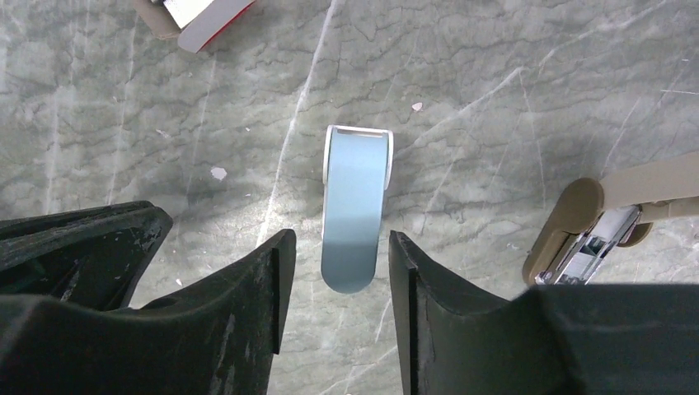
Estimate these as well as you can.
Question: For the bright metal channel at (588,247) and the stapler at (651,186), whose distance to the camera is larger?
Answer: the bright metal channel

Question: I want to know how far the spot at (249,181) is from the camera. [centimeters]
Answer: That's 17 cm.

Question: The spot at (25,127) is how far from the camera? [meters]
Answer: That's 0.16 m.

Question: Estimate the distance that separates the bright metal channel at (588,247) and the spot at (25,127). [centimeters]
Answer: Straight line: 26 cm.

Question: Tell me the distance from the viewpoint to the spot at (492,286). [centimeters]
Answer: The spot at (492,286) sits about 19 cm away.

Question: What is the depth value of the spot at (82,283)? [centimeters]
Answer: Maybe 12 cm.

